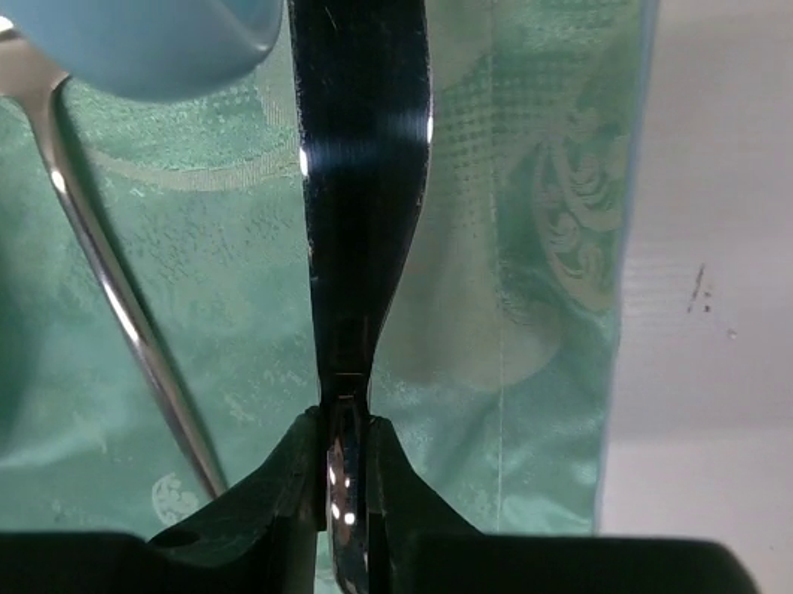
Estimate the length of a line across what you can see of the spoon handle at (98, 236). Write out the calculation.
Physical span: about 12.1 cm
Edge pixels: (39, 94), (201, 484)
Apparent span = sqrt((201 - 39)^2 + (484 - 94)^2) = 422 px
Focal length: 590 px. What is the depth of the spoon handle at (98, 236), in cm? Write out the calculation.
Depth = focal length * physical span / apparent span = 590 * 12.1 / 422 = 16.9 cm
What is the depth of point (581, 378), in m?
0.16
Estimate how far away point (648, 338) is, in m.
0.15
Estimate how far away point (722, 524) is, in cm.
19.4
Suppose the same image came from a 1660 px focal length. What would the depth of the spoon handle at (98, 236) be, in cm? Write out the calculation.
Depth = focal length * physical span / apparent span = 1660 * 12.1 / 422 = 47.6 cm
